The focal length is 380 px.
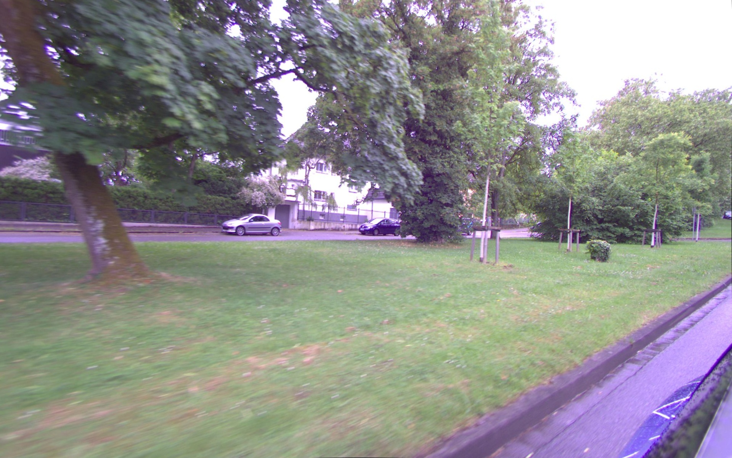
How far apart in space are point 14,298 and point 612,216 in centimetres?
3158

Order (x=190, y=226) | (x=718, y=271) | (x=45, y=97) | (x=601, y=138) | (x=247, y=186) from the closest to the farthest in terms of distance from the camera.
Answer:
(x=45, y=97), (x=718, y=271), (x=190, y=226), (x=247, y=186), (x=601, y=138)

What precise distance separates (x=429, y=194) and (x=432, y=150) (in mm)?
2009

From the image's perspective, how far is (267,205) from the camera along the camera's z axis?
30.0 m

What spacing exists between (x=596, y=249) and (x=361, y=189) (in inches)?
453

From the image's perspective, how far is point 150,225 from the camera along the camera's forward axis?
24336 millimetres

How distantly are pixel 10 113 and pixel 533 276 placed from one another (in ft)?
31.7

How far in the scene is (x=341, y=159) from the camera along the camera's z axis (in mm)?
7052

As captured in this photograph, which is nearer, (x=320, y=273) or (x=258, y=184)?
(x=320, y=273)

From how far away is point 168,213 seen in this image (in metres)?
25.2

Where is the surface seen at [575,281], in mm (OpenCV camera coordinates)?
(4838, 1230, 8561)

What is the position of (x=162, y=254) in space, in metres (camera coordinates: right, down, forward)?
(-5.24, 0.76, 10.02)

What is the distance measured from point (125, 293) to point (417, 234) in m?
14.4

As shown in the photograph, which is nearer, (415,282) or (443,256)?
(415,282)

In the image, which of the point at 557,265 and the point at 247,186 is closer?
the point at 557,265

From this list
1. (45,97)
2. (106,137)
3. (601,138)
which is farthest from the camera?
(601,138)

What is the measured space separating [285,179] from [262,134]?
29611mm

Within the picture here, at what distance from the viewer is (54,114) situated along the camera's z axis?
536 cm

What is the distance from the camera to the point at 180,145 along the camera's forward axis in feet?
33.5

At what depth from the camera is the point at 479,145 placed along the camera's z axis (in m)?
10.9

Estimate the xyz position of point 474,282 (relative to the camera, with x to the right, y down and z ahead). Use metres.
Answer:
(2.33, 1.14, 7.74)

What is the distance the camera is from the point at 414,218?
19.0 metres

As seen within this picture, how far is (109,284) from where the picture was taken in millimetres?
5631
